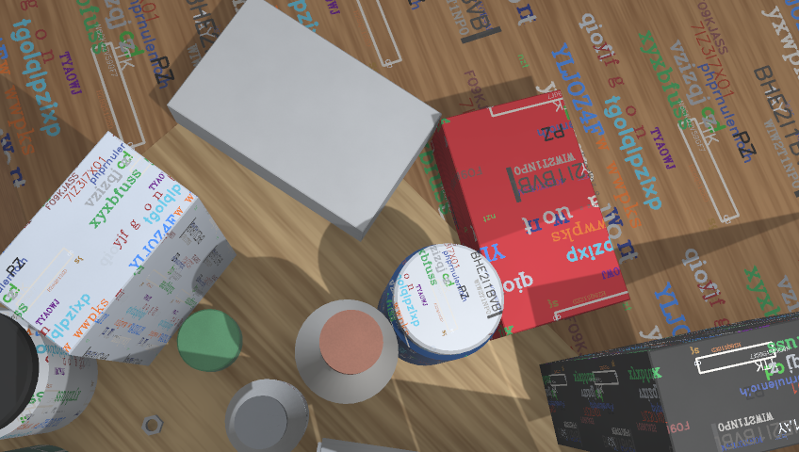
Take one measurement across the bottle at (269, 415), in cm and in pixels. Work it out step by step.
Real span ≈ 5.1 cm
Opposite edges: (225, 415), (308, 415)
Span in the image = 308 - 225 = 83 px
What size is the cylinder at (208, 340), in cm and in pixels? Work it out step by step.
Real span ≈ 4.6 cm
Opposite edges: (177, 340), (242, 340)
Span in the image = 242 - 177 = 65 px
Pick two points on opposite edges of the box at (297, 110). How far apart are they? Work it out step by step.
Real span ≈ 17.1 cm
Opposite edges: (207, 52), (402, 178)
Span in the image = √((402 - 207)² + (178 - 52)²) = 232 px
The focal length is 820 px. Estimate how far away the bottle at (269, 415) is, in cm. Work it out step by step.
Distance from the camera = focal length × real span / span in the image = 820 × 5.1 / 83 = 50.4 cm
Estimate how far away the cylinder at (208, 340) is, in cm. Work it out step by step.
Distance from the camera = focal length × real span / span in the image = 820 × 4.6 / 65 = 58.0 cm
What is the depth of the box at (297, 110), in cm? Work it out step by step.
Distance from the camera = focal length × real span / span in the image = 820 × 17.1 / 232 = 60.4 cm
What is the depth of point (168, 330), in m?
0.58
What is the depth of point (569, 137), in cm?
59.6
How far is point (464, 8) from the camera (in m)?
0.68
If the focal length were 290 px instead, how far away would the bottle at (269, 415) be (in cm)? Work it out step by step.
Distance from the camera = focal length × real span / span in the image = 290 × 5.1 / 83 = 17.8 cm
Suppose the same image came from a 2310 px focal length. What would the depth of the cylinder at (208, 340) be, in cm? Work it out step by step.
Distance from the camera = focal length × real span / span in the image = 2310 × 4.6 / 65 = 163.5 cm
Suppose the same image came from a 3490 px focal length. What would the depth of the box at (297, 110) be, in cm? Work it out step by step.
Distance from the camera = focal length × real span / span in the image = 3490 × 17.1 / 232 = 257.2 cm
